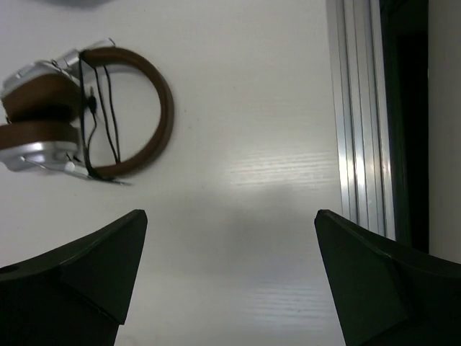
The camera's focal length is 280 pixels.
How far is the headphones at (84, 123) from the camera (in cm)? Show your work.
Physical size ≈ 14.4 cm
Edge pixels: (79, 176), (93, 45)
Size in the image = sqrt((93 - 79)^2 + (176 - 45)^2) = 132 px
Depth = focal length * physical size / size in the image = 280 * 14.4 / 132 = 30.5 cm
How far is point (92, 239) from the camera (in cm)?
10.3
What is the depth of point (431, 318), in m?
0.06
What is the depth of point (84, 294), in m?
0.09
